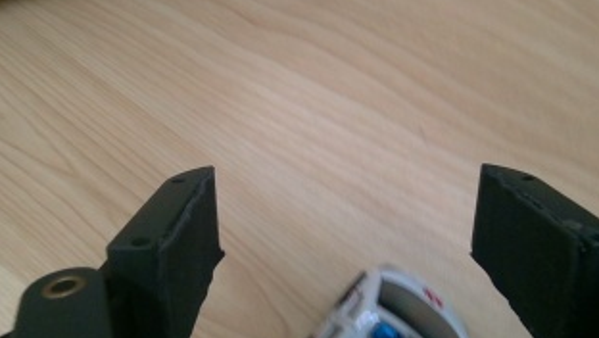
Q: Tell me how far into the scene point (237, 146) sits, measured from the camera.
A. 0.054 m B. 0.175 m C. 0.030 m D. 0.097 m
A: B
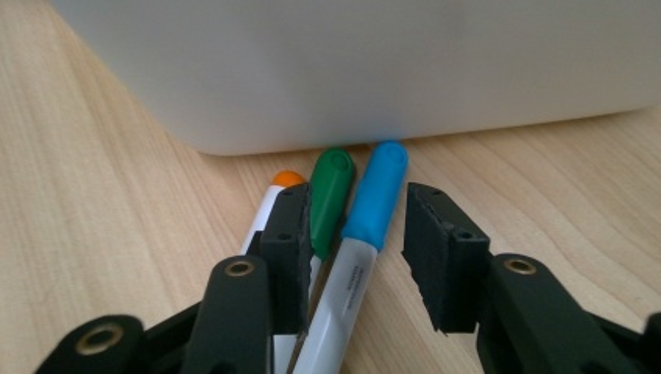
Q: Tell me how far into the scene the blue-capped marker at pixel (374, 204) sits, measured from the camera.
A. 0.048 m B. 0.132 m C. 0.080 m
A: B
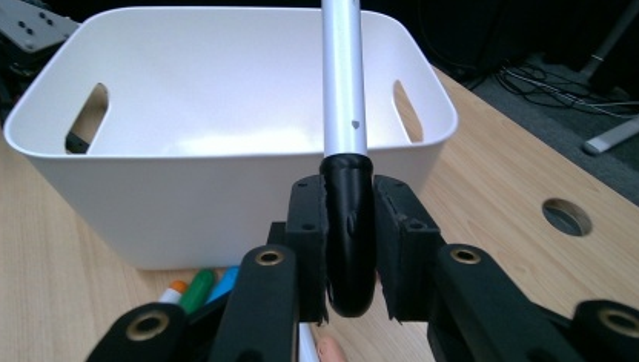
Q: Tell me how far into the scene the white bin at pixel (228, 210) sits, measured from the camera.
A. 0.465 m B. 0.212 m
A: B
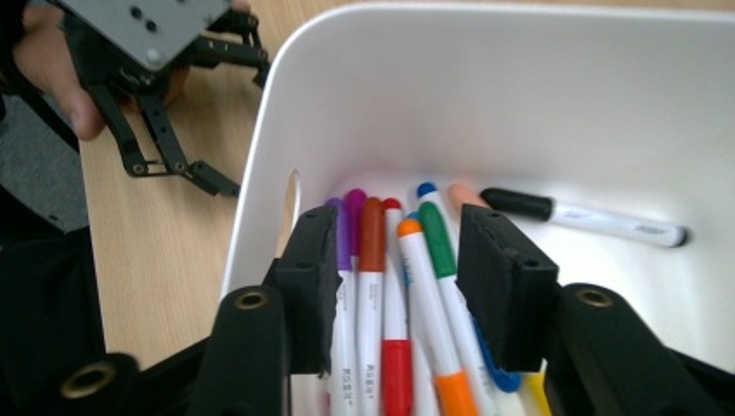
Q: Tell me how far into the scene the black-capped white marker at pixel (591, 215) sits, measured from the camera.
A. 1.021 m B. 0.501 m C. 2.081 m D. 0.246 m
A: D
